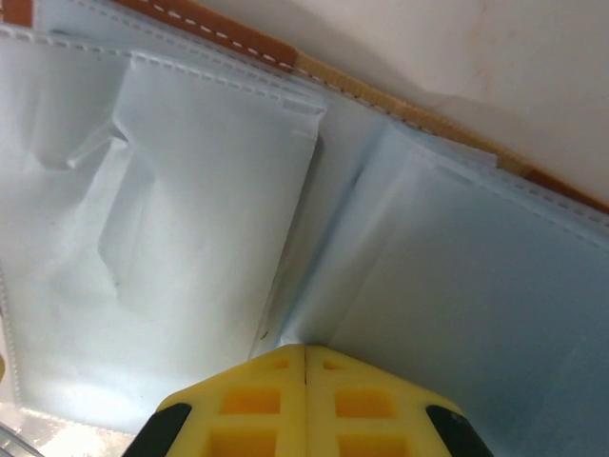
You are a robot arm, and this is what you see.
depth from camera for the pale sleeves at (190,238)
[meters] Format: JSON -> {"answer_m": 0.079}
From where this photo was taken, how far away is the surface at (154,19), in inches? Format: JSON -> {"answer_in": 2.7}
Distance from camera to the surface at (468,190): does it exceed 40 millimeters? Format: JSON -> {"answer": true}
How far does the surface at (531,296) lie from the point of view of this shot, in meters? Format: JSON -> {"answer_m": 0.069}
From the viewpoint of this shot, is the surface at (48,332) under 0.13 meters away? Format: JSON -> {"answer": true}
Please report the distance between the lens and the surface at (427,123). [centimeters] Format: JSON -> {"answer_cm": 6.5}
